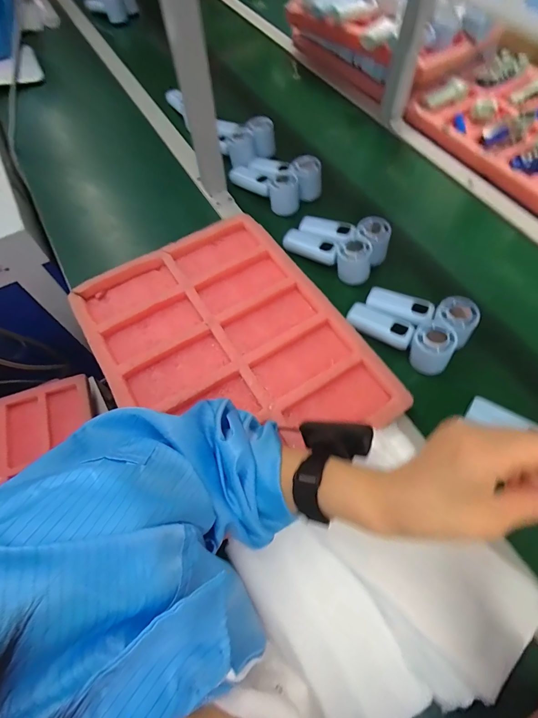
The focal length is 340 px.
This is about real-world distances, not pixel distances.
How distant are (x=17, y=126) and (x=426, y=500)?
3.104 ft

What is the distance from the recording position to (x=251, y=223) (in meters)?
0.588

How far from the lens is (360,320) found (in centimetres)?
51.6

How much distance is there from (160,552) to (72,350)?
78.2 centimetres

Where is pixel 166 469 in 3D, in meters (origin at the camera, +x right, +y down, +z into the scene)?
(-0.079, 0.085, 0.265)

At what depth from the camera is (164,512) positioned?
23.8 centimetres

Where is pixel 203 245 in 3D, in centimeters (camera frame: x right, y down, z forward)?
(-11.1, -19.1, 57.8)

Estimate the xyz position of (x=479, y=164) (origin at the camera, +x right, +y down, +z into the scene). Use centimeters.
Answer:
(39.9, -36.8, 64.9)

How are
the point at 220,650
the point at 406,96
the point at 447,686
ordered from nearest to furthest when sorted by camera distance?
the point at 220,650 → the point at 447,686 → the point at 406,96

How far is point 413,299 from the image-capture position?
523 millimetres

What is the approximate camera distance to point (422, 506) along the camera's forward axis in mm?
231

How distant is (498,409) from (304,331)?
27.5 centimetres

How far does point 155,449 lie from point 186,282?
1.077ft

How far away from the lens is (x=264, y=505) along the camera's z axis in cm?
32.0

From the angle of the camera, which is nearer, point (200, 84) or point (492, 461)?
point (492, 461)

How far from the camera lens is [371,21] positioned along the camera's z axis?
0.722 meters

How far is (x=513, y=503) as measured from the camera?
0.740ft

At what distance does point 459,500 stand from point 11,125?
3.099 ft

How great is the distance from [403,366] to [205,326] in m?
0.312

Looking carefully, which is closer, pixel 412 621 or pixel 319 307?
pixel 412 621

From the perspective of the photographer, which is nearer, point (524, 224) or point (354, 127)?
point (524, 224)

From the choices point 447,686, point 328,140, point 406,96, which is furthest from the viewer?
point 328,140

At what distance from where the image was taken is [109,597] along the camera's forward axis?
171 millimetres
